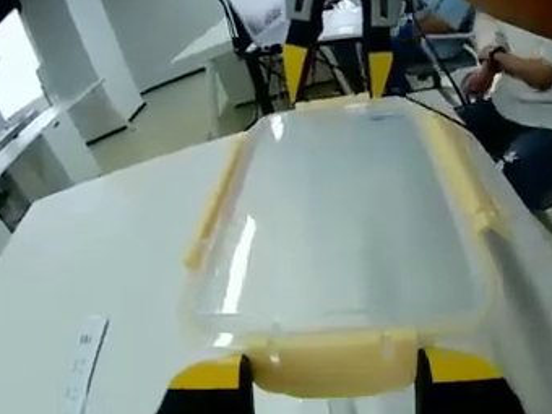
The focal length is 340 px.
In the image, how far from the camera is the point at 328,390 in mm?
107

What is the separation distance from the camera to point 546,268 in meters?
0.269

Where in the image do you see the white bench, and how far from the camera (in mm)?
(96,276), 515 mm

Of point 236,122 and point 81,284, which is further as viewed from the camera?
point 236,122

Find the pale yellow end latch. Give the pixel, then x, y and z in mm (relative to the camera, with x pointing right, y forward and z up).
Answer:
(335,362), at (19, 107, -53)

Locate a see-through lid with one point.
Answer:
(346, 226)

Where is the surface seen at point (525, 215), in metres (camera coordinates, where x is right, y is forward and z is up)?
(0.293, 0.328, -0.013)

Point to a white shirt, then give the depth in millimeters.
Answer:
(547, 106), 767 millimeters

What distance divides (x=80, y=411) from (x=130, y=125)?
3872 mm

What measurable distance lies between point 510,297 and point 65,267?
70.8 centimetres

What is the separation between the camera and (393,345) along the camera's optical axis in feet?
0.335

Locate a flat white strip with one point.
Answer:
(78, 374)

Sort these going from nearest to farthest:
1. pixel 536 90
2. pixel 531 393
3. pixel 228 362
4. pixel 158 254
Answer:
pixel 228 362
pixel 531 393
pixel 158 254
pixel 536 90

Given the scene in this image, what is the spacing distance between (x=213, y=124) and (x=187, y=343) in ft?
6.956

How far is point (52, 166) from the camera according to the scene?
7.793ft

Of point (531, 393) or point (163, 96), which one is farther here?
point (163, 96)

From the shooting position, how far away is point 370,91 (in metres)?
0.260

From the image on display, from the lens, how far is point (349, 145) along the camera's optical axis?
0.764 ft

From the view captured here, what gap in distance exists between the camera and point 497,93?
909 mm

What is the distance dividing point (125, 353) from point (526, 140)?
1.069 m

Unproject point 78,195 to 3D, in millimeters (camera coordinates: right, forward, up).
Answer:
(-531, 808, 25)

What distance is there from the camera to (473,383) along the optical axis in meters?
0.071
